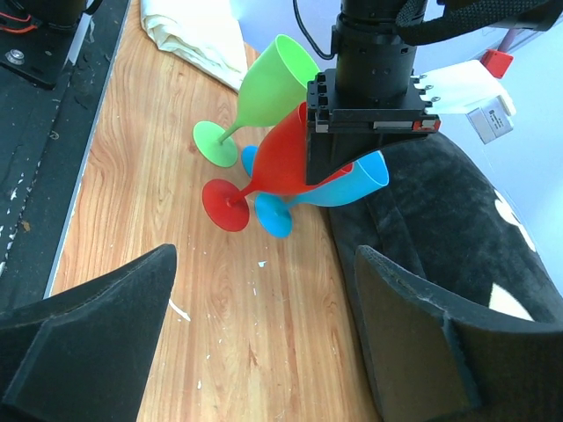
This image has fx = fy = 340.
the pillow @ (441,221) from gripper fingertips: 37.7 cm
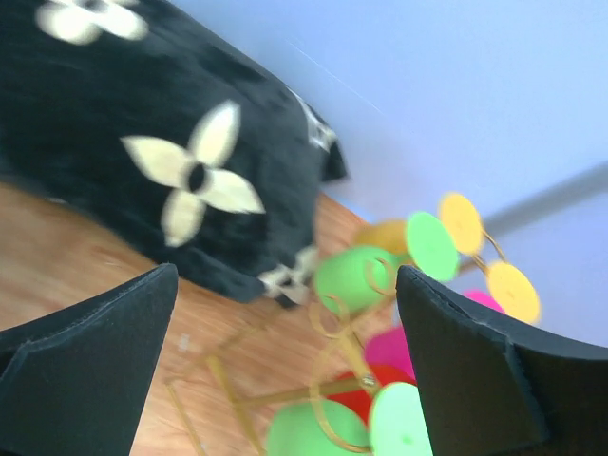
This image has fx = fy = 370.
the pillow @ (138,121) from gripper fingertips: 33.4 cm
